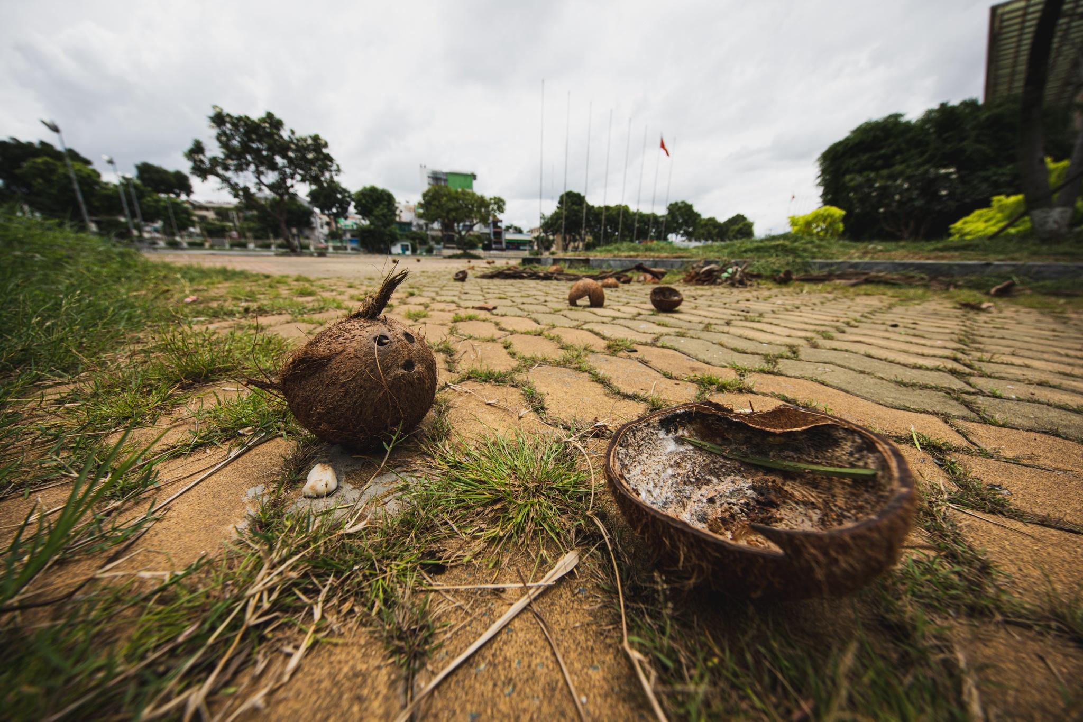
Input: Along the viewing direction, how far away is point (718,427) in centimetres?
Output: 20.3 cm.
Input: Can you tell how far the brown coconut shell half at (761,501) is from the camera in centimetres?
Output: 18.1 cm.
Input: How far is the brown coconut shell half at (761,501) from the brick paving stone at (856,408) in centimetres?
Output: 15.7 cm.
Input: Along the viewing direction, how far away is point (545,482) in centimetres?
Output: 19.5 cm.
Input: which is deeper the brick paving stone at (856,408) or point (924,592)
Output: The brick paving stone at (856,408).
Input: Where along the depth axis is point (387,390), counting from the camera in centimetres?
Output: 20.6 cm.
